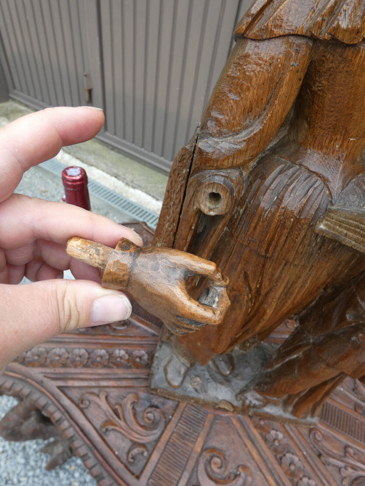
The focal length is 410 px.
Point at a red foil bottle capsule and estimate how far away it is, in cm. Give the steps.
Pixel: (76, 187)
Edges: (70, 166), (84, 208)
Size in pixels = √((84 − 70)² + (208 − 166)²) = 44 px
True size ≈ 4.3 cm
Depth = focal length × true size ÷ size in pixels = 410 × 4.3 ÷ 44 = 40.1 cm
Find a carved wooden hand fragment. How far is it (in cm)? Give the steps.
Pixel: (159, 280)
Edges: (69, 242), (225, 310)
Size in pixels = √((225 − 69)² + (310 − 242)²) = 170 px
True size ≈ 8.0 cm
Depth = focal length × true size ÷ size in pixels = 410 × 8.0 ÷ 170 = 19.3 cm
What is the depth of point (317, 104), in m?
0.21
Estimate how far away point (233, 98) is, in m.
0.20
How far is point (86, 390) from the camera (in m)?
0.30
